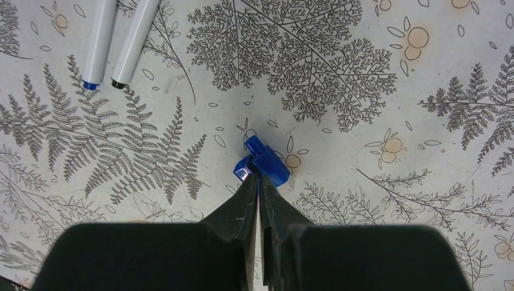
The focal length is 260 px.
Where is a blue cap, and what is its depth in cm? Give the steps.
Position in the image: (261, 163)
Opposite edges: (246, 156), (282, 184)
Apparent span = √((282 - 246)² + (184 - 156)²) = 46 px
True span ≈ 2.8 cm
Depth = focal length · true span / apparent span = 260 · 2.8 / 46 = 15.8 cm
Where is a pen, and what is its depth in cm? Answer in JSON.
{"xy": [93, 60], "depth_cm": 15.3}
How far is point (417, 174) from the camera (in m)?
0.161
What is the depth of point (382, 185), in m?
0.166
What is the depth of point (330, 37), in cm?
14.1
